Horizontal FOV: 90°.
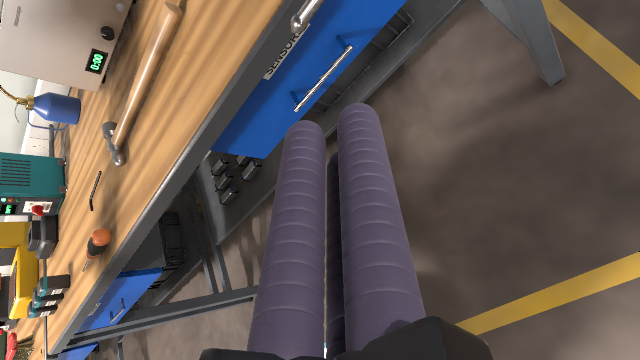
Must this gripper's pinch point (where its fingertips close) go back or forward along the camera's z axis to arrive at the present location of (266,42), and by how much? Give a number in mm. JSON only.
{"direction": "forward", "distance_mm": 205}

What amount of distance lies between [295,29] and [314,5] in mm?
20

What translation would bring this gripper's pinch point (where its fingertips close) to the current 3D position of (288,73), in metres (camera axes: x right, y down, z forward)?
(-0.049, -0.124, 0.290)

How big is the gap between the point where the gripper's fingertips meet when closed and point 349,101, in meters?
0.91

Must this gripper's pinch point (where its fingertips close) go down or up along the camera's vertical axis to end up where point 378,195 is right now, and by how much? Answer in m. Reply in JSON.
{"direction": "down", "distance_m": 0.024}

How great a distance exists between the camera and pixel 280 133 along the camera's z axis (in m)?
0.53

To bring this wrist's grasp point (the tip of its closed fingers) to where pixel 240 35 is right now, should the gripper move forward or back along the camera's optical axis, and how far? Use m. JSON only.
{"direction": "forward", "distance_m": 0.225}

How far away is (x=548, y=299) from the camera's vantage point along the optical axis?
797 mm

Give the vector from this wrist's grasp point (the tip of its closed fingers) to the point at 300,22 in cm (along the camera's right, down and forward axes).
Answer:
(-2.1, -8.9, 8.2)

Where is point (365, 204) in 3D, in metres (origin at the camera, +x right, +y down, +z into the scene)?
(0.012, 0.006, 0.082)

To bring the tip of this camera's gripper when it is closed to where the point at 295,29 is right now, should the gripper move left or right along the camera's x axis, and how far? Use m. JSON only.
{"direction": "left", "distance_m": 0.024}

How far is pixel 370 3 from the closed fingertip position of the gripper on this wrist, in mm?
319

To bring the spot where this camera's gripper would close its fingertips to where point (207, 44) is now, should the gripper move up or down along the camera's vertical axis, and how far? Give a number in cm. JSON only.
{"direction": "up", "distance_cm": 15.7}

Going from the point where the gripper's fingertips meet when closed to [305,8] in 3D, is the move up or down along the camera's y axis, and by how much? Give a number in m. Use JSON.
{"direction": "up", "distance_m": 0.097}

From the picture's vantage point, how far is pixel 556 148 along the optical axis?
2.658ft

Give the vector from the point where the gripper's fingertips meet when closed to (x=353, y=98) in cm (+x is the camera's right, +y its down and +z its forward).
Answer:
(9.9, -23.8, 86.9)

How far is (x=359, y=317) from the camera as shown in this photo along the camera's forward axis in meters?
0.06
